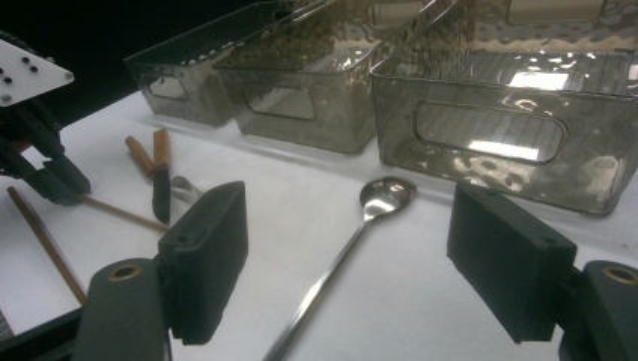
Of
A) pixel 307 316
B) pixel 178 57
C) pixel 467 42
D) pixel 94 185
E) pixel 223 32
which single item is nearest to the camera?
pixel 307 316

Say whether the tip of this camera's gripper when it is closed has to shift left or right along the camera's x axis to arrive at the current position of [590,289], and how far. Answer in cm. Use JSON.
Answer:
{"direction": "right", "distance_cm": 4.2}

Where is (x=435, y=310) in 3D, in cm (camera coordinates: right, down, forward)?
(6.1, 6.7, 16.9)

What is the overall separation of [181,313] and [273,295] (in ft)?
0.45

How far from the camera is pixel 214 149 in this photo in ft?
1.14

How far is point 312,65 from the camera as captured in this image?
46.2cm

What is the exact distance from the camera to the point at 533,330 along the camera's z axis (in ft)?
0.24

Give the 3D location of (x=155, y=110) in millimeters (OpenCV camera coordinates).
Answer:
(-224, -96, 448)

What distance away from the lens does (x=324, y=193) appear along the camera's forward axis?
0.26 m

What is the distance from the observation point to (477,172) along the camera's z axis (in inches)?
8.60

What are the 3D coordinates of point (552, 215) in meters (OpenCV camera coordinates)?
(0.143, 0.022, 0.199)

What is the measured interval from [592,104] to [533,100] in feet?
0.08

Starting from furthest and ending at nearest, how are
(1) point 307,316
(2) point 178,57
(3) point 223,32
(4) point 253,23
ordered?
(4) point 253,23 > (3) point 223,32 > (2) point 178,57 > (1) point 307,316

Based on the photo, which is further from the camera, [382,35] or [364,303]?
[382,35]

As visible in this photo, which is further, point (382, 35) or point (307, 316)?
point (382, 35)

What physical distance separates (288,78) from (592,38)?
33.1cm

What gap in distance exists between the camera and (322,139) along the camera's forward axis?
0.29m

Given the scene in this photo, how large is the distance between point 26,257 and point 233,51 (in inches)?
10.11

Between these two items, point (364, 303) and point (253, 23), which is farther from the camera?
point (253, 23)

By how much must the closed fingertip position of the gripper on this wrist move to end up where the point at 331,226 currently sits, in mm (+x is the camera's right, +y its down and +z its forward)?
(0, 26, 117)

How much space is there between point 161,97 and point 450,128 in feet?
1.12

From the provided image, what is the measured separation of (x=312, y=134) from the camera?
29.5 cm

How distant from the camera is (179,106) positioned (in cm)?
40.2

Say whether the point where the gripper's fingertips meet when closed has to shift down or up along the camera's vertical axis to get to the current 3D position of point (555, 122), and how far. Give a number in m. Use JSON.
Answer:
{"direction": "up", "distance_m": 0.038}

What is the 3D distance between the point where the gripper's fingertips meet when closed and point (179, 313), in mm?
63

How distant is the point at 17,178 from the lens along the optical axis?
27.8cm

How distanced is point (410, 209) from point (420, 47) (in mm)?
146
